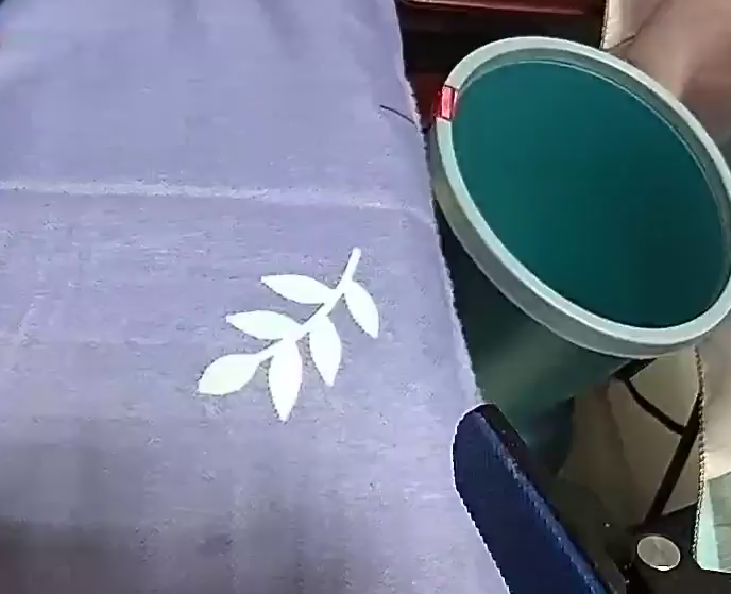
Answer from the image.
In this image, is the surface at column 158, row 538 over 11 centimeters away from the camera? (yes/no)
Yes.
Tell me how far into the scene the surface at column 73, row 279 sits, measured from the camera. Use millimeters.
215 millimeters.
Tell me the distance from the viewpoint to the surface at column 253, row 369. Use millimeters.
216 millimeters.
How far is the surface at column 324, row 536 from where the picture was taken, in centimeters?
19.7 centimeters.
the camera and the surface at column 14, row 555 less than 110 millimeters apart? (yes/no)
No.
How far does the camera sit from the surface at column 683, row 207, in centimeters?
44.5 centimeters.
